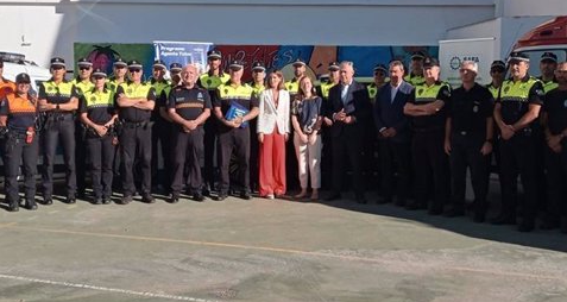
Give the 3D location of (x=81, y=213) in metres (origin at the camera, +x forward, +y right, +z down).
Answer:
(9.78, -2.67, 0.83)

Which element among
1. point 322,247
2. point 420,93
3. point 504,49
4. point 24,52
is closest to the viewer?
point 322,247

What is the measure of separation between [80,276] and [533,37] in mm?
7436

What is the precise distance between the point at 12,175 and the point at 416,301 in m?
6.07

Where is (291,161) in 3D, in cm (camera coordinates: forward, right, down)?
(1145, 13, 16)

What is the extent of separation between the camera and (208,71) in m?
11.3

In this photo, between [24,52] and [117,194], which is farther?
[24,52]

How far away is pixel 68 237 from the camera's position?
837 cm

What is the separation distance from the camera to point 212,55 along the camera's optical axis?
1113 cm

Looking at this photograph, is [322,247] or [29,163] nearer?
[322,247]

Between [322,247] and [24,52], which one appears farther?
[24,52]

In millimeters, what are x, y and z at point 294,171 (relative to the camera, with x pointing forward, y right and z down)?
(11511, 166, 323)

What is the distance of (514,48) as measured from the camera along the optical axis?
1142 centimetres

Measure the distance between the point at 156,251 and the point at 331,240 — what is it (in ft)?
6.28

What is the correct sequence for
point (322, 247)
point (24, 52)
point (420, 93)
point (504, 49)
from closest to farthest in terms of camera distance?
point (322, 247)
point (420, 93)
point (504, 49)
point (24, 52)

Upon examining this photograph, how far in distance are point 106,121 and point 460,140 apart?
15.6ft

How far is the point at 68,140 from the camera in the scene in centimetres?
1007

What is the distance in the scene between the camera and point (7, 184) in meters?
9.90

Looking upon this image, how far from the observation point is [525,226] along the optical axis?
8796 mm

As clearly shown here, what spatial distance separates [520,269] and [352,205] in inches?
144

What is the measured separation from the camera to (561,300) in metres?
6.09

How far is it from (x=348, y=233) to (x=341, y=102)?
259 cm

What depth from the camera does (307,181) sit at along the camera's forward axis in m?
11.1
